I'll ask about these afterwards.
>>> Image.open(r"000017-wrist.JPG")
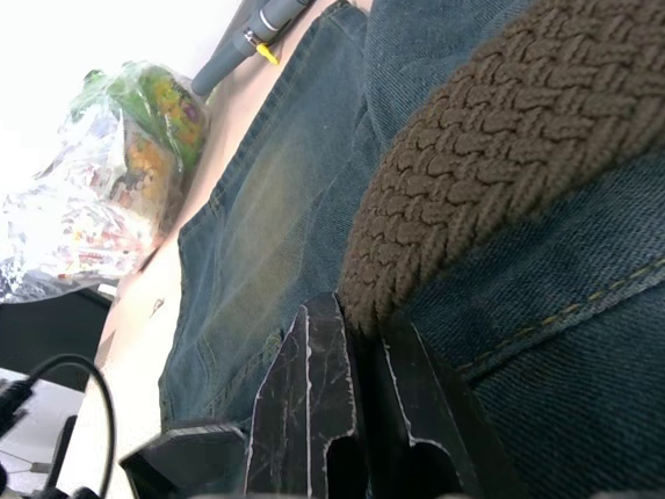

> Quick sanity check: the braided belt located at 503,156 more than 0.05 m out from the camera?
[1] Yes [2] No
[1]
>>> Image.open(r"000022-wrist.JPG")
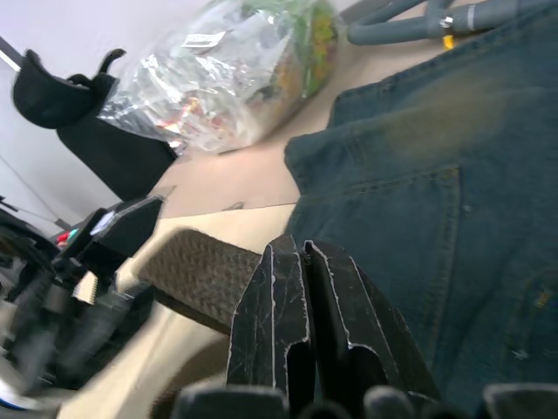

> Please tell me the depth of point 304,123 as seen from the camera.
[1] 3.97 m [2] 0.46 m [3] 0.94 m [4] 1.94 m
[2]
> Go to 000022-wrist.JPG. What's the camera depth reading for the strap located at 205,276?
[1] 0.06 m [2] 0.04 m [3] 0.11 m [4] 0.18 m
[4]
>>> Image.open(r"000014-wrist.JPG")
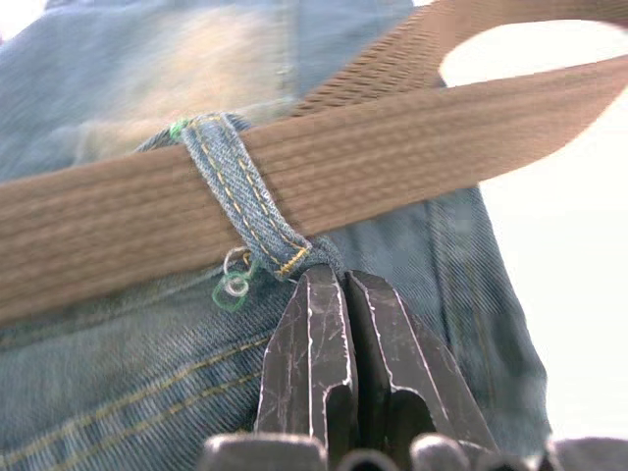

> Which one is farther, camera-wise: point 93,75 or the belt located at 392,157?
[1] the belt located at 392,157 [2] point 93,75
[2]
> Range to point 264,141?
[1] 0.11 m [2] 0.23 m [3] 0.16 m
[1]
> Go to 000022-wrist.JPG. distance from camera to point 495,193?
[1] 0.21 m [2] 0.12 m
[1]
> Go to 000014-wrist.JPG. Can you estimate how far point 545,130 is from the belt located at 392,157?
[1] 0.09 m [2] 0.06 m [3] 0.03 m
[2]
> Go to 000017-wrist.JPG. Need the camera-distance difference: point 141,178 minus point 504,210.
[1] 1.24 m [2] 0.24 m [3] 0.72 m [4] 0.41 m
[4]
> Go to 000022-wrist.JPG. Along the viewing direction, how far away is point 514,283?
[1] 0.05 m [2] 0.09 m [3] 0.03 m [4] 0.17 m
[4]
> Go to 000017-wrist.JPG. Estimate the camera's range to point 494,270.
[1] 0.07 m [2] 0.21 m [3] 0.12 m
[3]
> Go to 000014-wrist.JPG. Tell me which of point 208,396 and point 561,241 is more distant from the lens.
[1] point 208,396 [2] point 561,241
[2]
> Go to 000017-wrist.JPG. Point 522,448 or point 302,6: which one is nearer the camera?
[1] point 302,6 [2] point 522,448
[2]
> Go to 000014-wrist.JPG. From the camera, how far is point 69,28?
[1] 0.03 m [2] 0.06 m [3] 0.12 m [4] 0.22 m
[4]
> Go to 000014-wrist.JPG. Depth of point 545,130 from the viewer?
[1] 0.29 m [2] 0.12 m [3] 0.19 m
[2]
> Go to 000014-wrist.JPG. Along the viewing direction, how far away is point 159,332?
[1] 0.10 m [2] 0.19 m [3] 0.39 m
[1]
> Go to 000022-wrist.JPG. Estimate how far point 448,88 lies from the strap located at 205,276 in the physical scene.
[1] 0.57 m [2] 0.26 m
[2]
